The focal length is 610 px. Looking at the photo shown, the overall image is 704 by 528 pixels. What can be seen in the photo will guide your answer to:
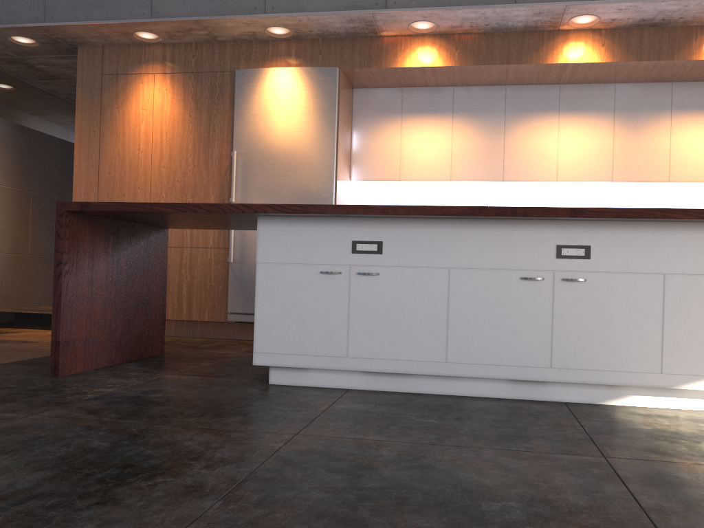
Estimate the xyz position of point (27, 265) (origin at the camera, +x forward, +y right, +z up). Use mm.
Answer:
(6738, -3882, 128)

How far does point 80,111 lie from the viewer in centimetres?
577

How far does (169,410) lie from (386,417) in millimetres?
929

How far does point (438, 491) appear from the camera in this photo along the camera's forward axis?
1706 millimetres

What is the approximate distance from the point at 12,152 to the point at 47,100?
1.10 meters

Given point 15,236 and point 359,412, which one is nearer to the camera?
point 359,412

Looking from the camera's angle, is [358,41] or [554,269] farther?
[358,41]

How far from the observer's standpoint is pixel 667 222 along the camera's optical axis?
294cm

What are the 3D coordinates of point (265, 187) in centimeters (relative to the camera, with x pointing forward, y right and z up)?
(541, -100, 80)

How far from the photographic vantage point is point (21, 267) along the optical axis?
666 centimetres

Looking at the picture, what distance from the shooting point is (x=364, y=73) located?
5489 millimetres

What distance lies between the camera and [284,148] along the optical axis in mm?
5377

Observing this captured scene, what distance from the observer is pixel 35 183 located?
682 cm

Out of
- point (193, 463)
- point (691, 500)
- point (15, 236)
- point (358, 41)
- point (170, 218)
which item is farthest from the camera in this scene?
point (15, 236)

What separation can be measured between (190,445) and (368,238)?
1469mm

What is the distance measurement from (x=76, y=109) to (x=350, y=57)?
267cm

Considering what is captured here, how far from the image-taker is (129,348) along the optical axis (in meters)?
4.00

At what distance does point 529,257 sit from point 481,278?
26 cm

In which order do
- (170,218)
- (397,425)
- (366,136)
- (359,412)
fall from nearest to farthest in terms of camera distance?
(397,425) < (359,412) < (170,218) < (366,136)

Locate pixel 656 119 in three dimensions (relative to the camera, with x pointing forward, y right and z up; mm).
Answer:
(5466, 2504, 1413)

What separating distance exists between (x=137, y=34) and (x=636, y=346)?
16.1ft

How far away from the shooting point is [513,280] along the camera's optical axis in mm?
3054

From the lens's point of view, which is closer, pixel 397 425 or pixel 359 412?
pixel 397 425
